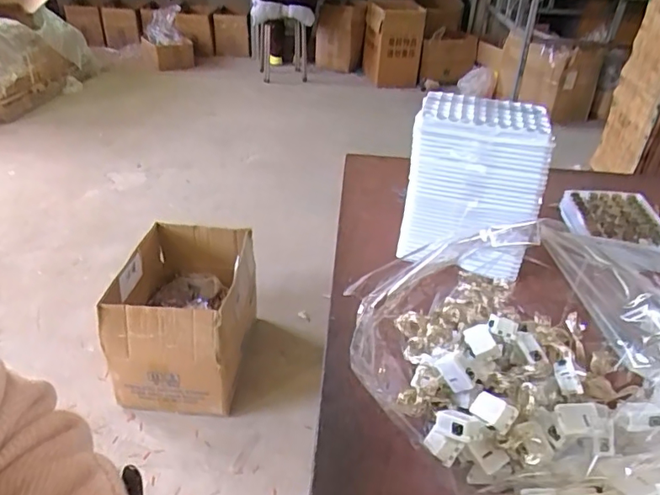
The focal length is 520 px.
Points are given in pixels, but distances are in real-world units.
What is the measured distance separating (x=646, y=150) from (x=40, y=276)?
1.825m

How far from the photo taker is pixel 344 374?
426mm

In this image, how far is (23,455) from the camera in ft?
0.933

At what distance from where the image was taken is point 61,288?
1657 mm

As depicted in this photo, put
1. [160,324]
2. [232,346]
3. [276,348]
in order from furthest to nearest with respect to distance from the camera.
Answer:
[276,348] > [232,346] > [160,324]

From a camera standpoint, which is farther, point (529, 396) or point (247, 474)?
point (247, 474)

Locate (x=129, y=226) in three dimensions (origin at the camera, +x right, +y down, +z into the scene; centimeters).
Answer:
(-72.7, -7.5, 187.7)

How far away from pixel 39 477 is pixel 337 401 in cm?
20.9

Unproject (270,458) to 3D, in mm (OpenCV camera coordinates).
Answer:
(-136, 482, 1186)

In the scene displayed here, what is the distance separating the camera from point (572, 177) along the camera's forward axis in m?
0.789

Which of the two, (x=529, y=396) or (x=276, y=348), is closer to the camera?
(x=529, y=396)

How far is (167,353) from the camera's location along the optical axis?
3.776 feet

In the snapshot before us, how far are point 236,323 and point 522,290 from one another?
0.912 m

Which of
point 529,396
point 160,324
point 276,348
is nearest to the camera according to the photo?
point 529,396

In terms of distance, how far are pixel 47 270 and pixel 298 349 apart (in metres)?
0.928

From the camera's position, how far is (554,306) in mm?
498

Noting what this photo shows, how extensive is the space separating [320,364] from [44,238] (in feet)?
3.763

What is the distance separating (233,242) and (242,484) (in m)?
0.595

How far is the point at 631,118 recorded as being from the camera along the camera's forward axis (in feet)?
4.485

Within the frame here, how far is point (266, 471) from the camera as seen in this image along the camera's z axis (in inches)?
45.96

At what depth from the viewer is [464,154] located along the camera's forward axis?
1.656 ft

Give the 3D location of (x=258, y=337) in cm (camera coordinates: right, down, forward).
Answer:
(-19.9, 25.0, 143.3)

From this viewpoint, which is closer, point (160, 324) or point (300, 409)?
point (160, 324)
